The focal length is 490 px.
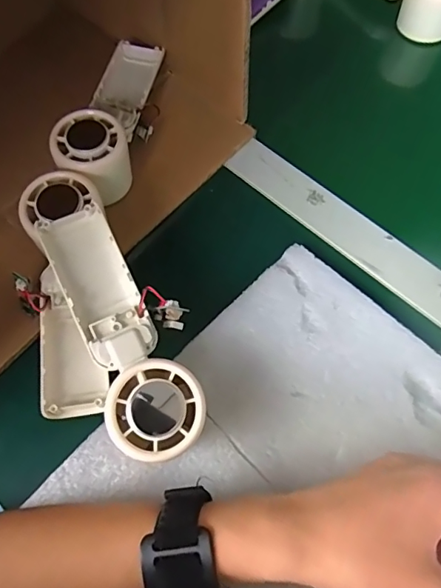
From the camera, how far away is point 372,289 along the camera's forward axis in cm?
37.1

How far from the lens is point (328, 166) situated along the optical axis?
60.7cm

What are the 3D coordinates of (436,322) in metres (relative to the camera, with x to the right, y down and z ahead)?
(0.161, 0.021, 0.369)

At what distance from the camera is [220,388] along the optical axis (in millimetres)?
333

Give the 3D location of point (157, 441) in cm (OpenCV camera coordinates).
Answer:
(-3.5, 8.1, 26.7)

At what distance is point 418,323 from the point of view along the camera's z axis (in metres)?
0.364

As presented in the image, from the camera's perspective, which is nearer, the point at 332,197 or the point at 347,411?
the point at 347,411

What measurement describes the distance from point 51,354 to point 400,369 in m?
0.239

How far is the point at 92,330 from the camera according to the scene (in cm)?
30.3

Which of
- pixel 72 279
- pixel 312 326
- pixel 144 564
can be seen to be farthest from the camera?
pixel 312 326

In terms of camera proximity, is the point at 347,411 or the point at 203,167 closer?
the point at 347,411

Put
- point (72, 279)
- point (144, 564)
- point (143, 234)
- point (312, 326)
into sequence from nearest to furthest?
point (144, 564)
point (72, 279)
point (312, 326)
point (143, 234)

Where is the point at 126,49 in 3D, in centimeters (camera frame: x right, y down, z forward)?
(-8.5, -22.3, 43.3)

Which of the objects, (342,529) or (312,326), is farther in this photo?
(312,326)

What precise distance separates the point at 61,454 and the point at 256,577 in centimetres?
15.1

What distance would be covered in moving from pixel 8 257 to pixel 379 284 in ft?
0.919

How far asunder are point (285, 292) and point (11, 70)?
367mm

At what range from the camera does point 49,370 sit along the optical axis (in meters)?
0.316

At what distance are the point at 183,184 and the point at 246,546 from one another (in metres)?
0.281

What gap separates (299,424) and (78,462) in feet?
0.480

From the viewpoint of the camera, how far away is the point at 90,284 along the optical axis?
315 mm

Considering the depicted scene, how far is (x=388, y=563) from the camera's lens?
23.4 centimetres

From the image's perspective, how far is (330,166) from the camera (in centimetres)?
60.6
